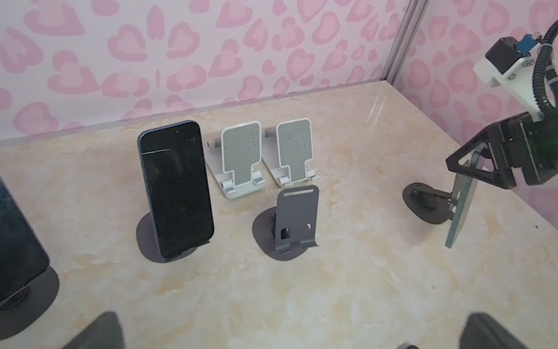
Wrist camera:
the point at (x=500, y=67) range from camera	37.2 cm.
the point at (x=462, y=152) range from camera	42.0 cm.
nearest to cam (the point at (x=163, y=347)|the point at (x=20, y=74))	The point at (x=163, y=347).
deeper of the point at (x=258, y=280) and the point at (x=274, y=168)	The point at (x=274, y=168).
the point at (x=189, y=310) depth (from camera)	43.5 cm.
